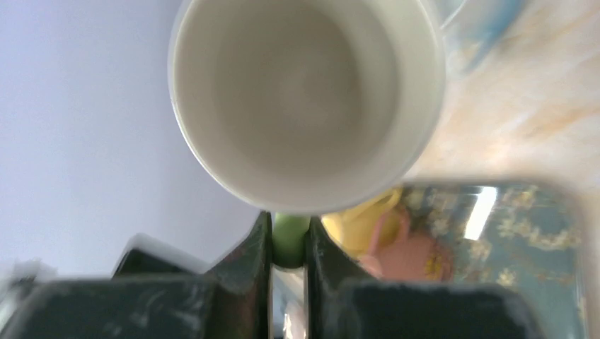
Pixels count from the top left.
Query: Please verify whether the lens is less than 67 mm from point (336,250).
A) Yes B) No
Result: B) No
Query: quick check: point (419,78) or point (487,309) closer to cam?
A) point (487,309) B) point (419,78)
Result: A) point (487,309)
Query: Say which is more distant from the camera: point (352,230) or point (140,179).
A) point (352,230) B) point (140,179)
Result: B) point (140,179)
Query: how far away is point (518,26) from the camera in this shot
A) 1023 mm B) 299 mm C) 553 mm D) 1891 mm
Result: B) 299 mm
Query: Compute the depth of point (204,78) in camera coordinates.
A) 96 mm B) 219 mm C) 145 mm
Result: A) 96 mm
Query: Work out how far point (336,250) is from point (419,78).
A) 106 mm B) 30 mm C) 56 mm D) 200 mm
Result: C) 56 mm
